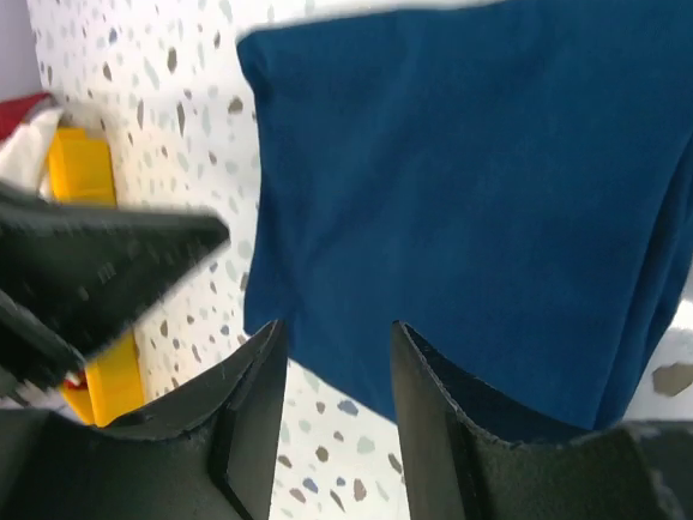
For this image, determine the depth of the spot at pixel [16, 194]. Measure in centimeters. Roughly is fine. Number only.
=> 19
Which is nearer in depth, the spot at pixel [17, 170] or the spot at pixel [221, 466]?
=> spot at pixel [221, 466]
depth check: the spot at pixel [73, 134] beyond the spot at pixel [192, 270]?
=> yes
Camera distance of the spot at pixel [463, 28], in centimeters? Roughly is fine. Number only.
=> 19
